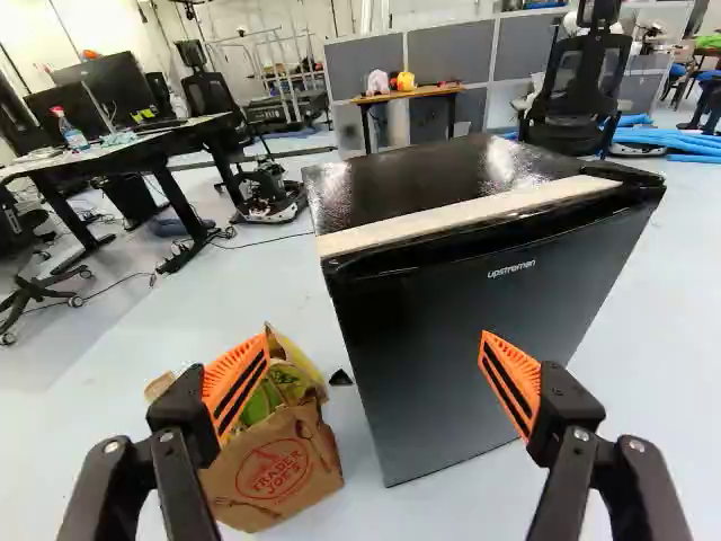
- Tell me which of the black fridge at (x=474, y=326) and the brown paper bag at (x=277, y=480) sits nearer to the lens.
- The black fridge.
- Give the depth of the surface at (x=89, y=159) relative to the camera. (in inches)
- 48.9 inches.
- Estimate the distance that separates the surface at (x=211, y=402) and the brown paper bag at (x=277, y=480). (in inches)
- 29.1 inches.
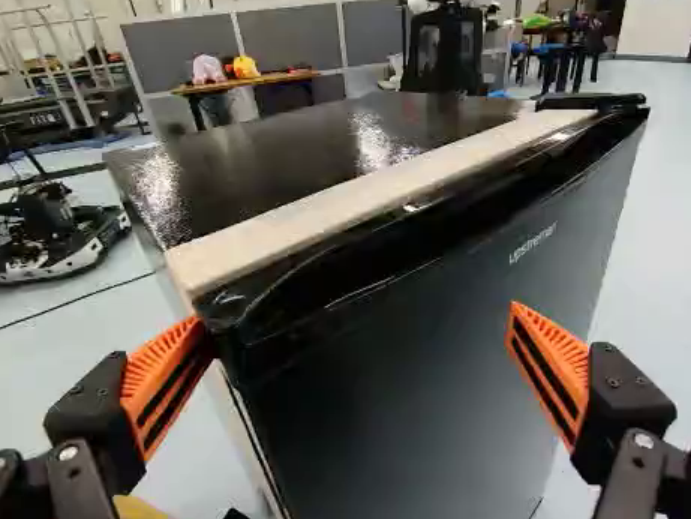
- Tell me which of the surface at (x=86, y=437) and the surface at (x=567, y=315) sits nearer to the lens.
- The surface at (x=86, y=437).
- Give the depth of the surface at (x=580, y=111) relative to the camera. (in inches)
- 13.6 inches.
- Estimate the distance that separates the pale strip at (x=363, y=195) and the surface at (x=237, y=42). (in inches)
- 111.0 inches.
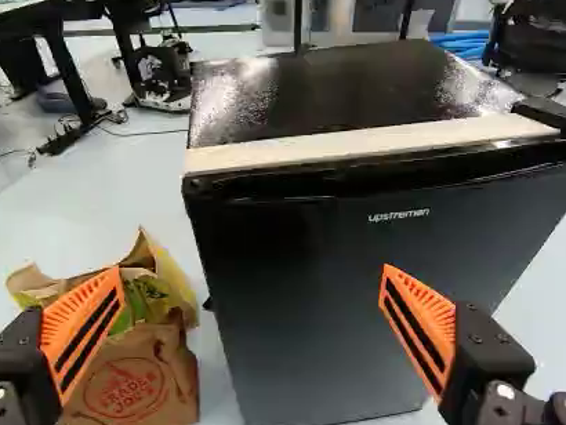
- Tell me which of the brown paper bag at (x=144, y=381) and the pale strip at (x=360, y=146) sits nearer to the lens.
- The pale strip.
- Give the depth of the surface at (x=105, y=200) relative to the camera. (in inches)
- 59.3 inches.
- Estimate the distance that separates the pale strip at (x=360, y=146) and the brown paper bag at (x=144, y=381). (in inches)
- 28.4 inches.
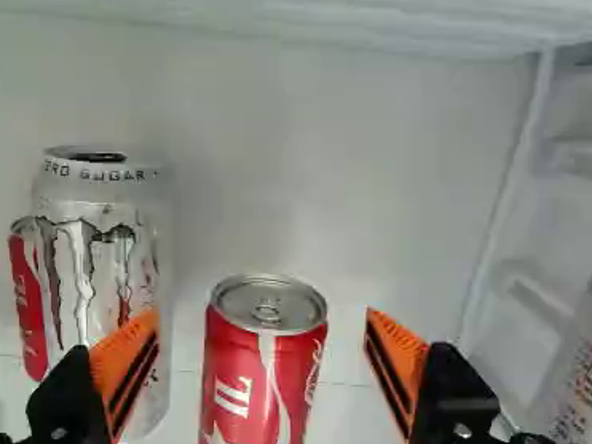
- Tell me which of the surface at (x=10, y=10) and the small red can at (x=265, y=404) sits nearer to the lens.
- The small red can at (x=265, y=404).
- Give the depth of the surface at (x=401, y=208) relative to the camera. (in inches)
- 10.5 inches.
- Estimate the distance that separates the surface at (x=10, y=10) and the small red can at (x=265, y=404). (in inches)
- 10.0 inches.
